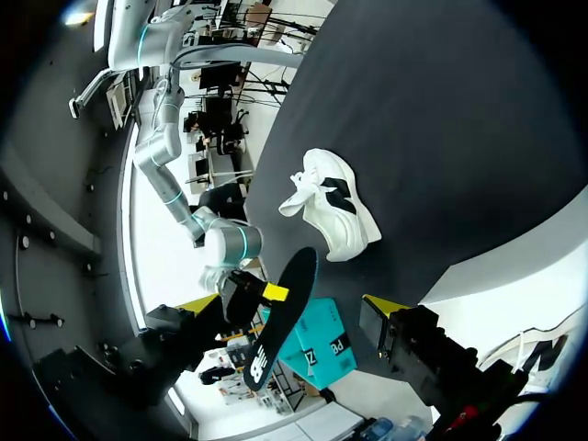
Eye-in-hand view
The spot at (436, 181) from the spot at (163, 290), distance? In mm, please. ~3599 millimetres
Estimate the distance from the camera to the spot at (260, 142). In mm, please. ~2838 millimetres
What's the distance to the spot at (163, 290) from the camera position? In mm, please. ~2627 millimetres
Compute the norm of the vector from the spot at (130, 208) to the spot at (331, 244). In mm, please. ~4013 millimetres
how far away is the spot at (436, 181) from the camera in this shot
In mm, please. ~251 millimetres
